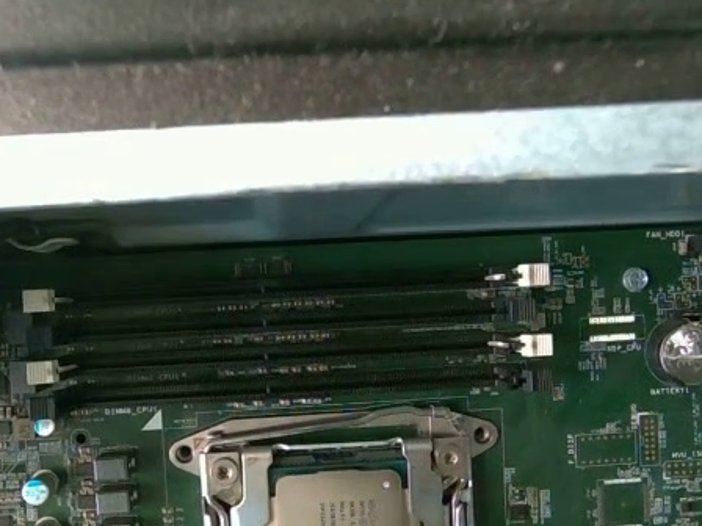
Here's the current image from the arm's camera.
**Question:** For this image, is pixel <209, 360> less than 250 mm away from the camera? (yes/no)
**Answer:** Yes

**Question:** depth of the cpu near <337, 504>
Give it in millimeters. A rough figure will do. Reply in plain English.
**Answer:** 183 mm or so.

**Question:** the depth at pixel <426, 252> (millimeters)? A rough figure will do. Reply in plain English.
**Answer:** I'd estimate 198 mm.

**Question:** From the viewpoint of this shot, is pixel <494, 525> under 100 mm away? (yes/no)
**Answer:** No

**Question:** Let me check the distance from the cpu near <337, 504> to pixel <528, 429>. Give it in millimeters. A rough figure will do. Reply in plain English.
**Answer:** Somewhere around 66 mm.

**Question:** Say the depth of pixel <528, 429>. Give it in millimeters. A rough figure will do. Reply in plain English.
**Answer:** The camera is 199 mm from pixel <528, 429>.

